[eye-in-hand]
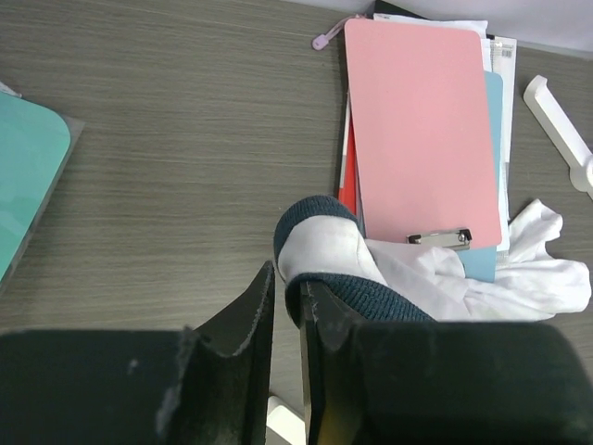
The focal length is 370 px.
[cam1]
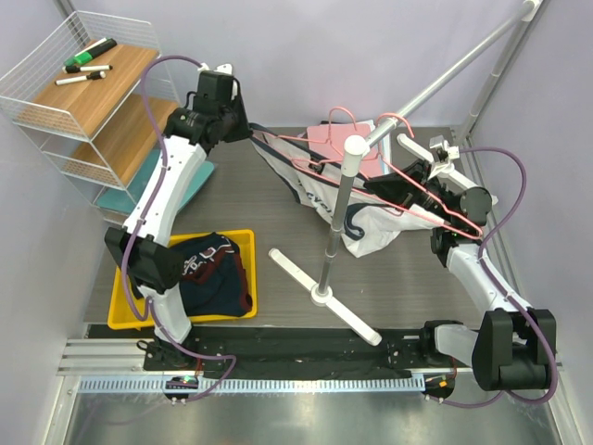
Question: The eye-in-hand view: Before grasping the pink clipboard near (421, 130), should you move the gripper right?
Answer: Yep.

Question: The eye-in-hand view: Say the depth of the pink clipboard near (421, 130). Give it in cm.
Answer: It's 48.4 centimeters away.

